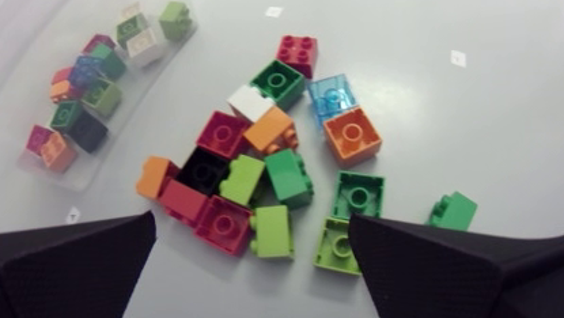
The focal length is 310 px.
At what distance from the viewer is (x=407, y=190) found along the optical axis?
0.688 ft

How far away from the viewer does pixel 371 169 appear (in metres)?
0.220

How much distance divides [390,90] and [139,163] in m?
0.228

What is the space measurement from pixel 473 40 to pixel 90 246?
0.338m

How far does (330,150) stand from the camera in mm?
231

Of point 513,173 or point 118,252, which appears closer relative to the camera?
point 118,252

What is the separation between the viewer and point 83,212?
9.55 inches

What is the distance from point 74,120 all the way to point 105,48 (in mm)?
66

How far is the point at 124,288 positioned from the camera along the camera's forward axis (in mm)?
74

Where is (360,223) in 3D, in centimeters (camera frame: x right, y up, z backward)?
(2.6, -2.2, -9.9)

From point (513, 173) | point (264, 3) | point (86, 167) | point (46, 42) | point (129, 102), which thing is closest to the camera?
point (46, 42)

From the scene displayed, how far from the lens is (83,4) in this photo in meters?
0.170

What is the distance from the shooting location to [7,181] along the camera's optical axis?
27.7 centimetres

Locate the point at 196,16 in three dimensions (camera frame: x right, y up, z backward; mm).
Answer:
(-92, 156, -303)

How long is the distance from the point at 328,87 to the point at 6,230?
0.387 metres

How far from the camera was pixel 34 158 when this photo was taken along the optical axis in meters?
0.183

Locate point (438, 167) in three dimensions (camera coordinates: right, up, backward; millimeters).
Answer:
(118, -8, -212)

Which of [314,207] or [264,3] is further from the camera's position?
[264,3]

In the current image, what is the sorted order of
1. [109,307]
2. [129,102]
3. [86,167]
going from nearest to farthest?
1. [109,307]
2. [86,167]
3. [129,102]

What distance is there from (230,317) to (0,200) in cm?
33.2

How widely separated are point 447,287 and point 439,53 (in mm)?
258

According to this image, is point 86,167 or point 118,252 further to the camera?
point 86,167

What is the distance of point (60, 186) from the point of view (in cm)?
25.8
